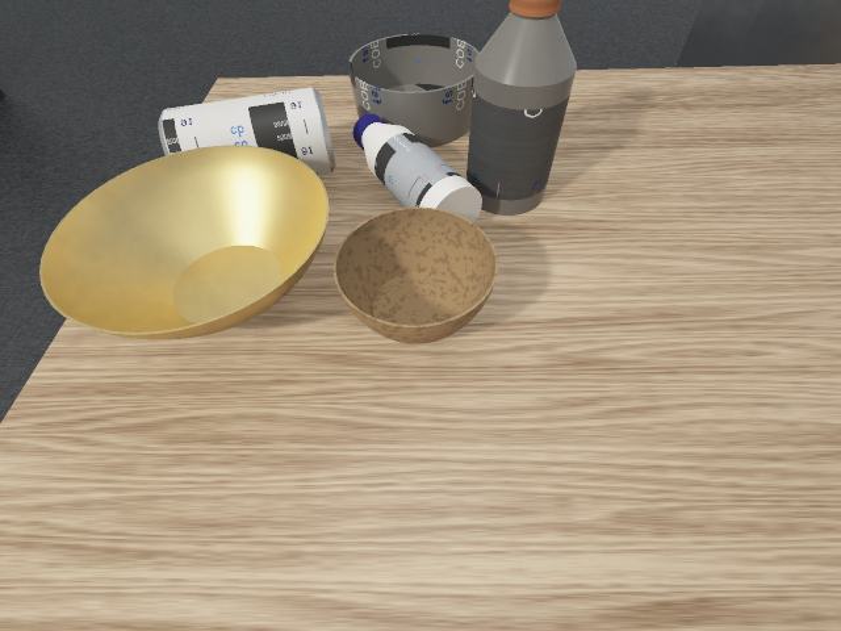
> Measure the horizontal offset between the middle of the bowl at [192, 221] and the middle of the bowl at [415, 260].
5 inches.
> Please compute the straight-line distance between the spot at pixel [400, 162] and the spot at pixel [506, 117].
3 inches.
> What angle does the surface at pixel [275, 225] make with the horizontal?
46 deg.
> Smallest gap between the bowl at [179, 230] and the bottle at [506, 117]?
5 inches.
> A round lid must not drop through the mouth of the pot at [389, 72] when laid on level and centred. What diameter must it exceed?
5 inches.
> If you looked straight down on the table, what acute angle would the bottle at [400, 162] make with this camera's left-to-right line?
58 deg.
